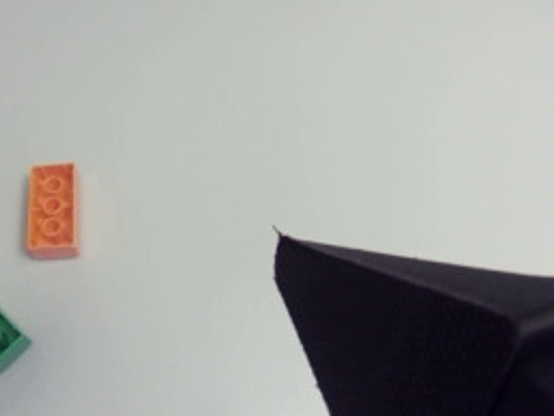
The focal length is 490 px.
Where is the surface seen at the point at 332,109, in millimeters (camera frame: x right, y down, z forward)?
(47, -78, 397)

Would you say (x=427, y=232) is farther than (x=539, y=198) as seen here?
No

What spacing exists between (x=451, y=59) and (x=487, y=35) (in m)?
0.075

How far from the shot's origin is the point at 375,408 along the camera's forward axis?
8.4 centimetres

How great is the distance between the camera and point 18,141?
0.339 meters

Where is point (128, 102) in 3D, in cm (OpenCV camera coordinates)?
(-11.7, -8.3, 37.2)

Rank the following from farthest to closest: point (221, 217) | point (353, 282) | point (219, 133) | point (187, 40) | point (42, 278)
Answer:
point (187, 40)
point (219, 133)
point (221, 217)
point (42, 278)
point (353, 282)

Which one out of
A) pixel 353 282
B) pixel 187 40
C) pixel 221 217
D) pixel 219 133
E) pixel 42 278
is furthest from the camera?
pixel 187 40

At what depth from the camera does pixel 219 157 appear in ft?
1.184

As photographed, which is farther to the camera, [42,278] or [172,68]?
[172,68]

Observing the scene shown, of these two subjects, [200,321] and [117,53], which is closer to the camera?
[200,321]

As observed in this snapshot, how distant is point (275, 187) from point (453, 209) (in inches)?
5.58

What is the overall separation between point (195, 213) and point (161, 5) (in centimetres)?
22.3

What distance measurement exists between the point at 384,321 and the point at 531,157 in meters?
0.392

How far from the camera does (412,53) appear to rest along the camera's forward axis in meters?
0.444

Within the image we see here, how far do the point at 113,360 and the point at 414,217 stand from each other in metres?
0.229

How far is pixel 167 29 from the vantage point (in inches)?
16.37

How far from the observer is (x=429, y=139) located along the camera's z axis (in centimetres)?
39.7

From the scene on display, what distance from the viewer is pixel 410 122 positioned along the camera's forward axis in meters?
0.402

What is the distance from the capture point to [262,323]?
30.9cm

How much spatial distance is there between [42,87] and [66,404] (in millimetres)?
256

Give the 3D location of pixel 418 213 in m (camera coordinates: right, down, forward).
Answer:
(0.108, 0.007, 0.362)

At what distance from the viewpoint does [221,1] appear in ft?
1.456
